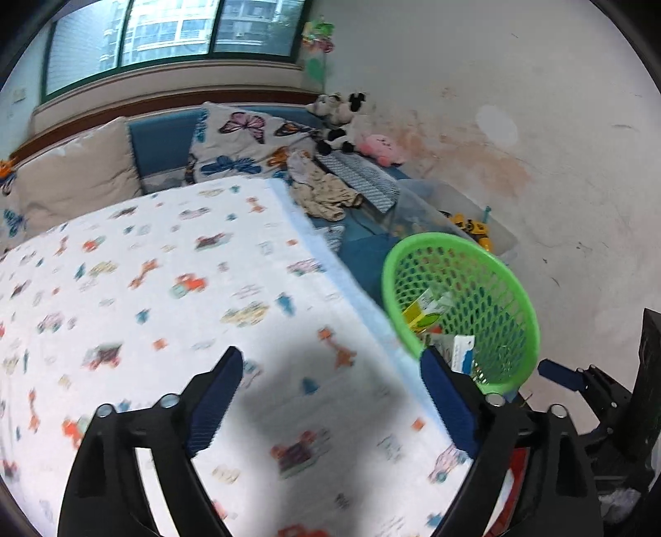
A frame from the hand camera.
<question>What distance separates the surface at 381,414 from the camera?
[a] 21.5 centimeters [b] 38.0 centimeters</question>
<answer>[a] 21.5 centimeters</answer>
<question>I'm wondering how far the printed bedspread near 165,289 is from the surface at 304,287.
[a] 17.1 centimeters [b] 11.1 centimeters</question>
<answer>[a] 17.1 centimeters</answer>
<question>From where this photo was taken, how far away is the printed bedspread near 165,289?
[a] 43.7 centimeters [b] 25.5 centimeters [c] 14.9 centimeters [d] 75.0 centimeters</question>
<answer>[b] 25.5 centimeters</answer>
<question>Where along the depth axis is the surface at 475,167, counting from the camera?
[a] 81.0 centimeters [b] 140.6 centimeters</question>
<answer>[a] 81.0 centimeters</answer>
